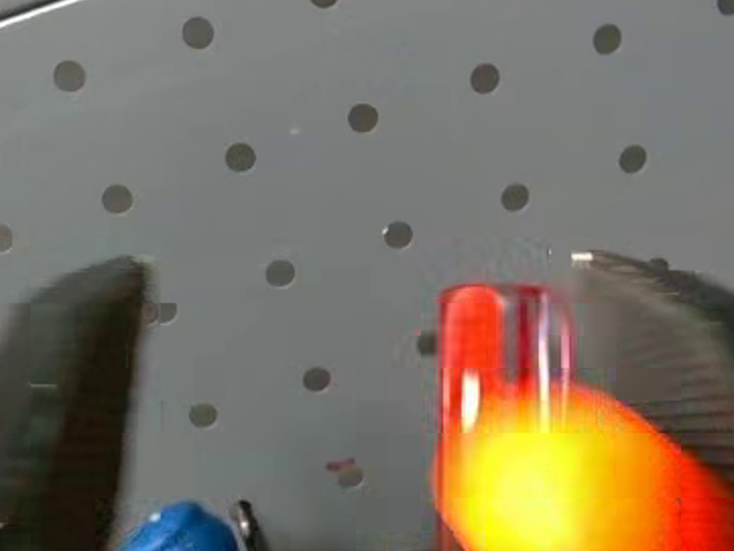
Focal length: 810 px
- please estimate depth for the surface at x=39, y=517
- Around 6.3 centimetres
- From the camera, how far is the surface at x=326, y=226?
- Around 19.2 centimetres
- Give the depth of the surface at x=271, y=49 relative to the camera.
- Around 17.5 centimetres
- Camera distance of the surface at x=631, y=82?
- Around 19.4 centimetres
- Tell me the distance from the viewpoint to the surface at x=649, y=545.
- Around 7.7 centimetres
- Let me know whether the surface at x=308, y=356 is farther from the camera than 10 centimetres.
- Yep
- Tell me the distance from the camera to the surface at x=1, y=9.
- Around 16.0 centimetres
